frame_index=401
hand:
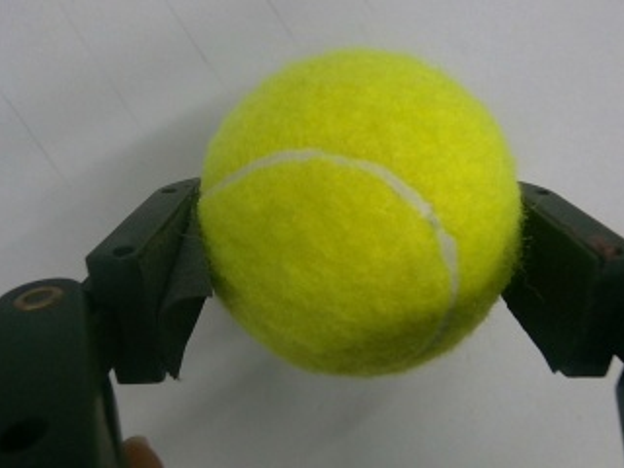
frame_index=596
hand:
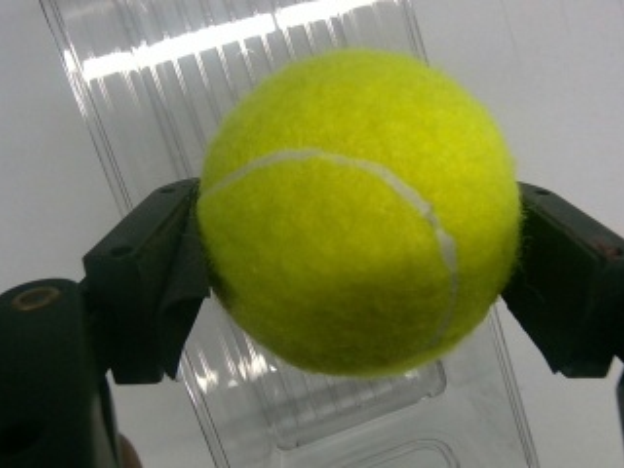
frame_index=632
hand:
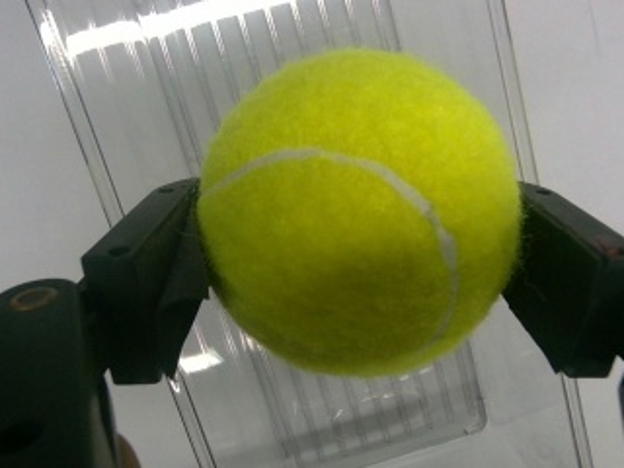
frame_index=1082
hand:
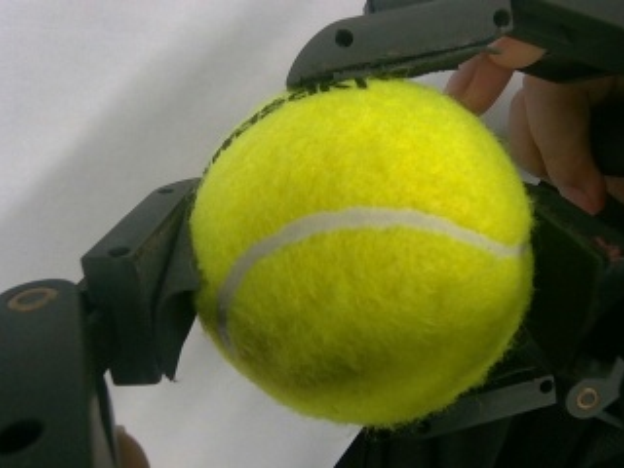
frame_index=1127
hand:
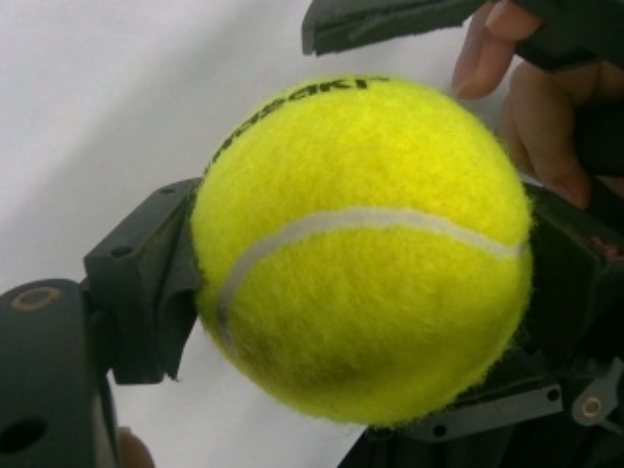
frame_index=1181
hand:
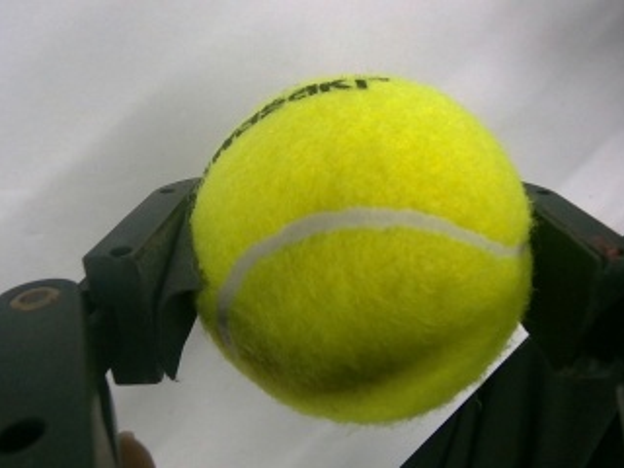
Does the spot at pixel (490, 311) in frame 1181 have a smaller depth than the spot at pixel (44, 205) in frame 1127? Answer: Yep.
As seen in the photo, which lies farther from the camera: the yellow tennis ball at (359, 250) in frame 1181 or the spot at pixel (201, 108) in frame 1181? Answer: The spot at pixel (201, 108) in frame 1181.
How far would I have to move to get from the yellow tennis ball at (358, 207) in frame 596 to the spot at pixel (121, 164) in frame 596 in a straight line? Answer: 0.165m.
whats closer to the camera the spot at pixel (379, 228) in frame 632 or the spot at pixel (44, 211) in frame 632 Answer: The spot at pixel (379, 228) in frame 632.
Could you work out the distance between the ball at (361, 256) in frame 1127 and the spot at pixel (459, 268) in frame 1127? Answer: 0.013m.
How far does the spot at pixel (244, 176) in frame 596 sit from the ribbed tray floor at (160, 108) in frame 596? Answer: 0.147m.
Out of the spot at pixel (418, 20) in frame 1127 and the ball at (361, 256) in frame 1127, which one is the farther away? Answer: The spot at pixel (418, 20) in frame 1127.
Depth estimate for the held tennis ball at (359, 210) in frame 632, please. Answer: 0.060m.
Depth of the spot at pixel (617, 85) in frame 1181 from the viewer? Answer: 0.175m.
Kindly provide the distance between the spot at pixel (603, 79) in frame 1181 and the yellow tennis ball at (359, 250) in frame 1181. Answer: 0.180m.
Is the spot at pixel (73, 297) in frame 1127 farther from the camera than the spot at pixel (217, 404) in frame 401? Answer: Nope.
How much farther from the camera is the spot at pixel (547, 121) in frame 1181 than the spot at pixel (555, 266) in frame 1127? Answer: 0.103m.
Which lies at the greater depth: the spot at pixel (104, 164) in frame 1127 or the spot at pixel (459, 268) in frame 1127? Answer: The spot at pixel (104, 164) in frame 1127.
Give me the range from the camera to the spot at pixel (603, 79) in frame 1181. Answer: 0.173m.
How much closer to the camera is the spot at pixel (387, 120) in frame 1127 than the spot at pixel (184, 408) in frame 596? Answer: 0.144m.
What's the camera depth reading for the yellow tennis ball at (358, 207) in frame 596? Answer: 0.059m.
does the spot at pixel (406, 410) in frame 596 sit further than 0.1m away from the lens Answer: Yep.
